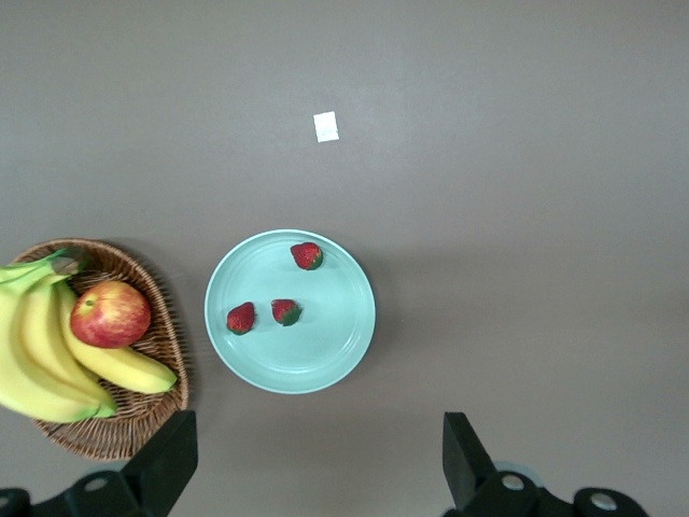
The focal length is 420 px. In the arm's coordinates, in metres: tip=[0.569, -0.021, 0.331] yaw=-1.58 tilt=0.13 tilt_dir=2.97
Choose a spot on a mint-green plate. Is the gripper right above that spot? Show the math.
Mint-green plate: pixel (303, 358)
Spot straight below the gripper: (344, 258)
Offset right in the image ~ -0.053 m
Offset up in the image ~ -0.126 m
Image right, in the arm's axes = (cos(yaw), sin(yaw)) = (cos(-1.58), sin(-1.58)) = (-0.009, -1.000)
Image up, in the arm's axes = (-sin(yaw), cos(yaw)) = (1.000, -0.009)
Move = offset right * image right + offset up * image up = -0.053 * (-0.009, -1.000) + (-0.126) * (1.000, -0.009) = (-0.126, 0.054) m
New position = tip + move = (0.569, -0.021) + (-0.126, 0.054) = (0.443, 0.033) m
Distance to move = sqrt((-0.126)**2 + 0.054**2) = 0.137 m
Lined up (within 0.02 m)? 0.137 >= 0.02, so no
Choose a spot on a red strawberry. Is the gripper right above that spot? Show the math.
Red strawberry: pixel (307, 253)
Spot straight below the gripper: (344, 258)
Offset right in the image ~ -0.040 m
Offset up in the image ~ 0.010 m
Image right, in the arm's axes = (cos(yaw), sin(yaw)) = (cos(-1.58), sin(-1.58)) = (-0.009, -1.000)
Image up, in the arm's axes = (-sin(yaw), cos(yaw)) = (1.000, -0.009)
Move = offset right * image right + offset up * image up = -0.040 * (-0.009, -1.000) + 0.010 * (1.000, -0.009) = (0.010, 0.040) m
New position = tip + move = (0.569, -0.021) + (0.010, 0.040) = (0.579, 0.019) m
Distance to move = sqrt(0.010**2 + 0.040**2) = 0.041 m
Lined up (within 0.02 m)? 0.041 >= 0.02, so no
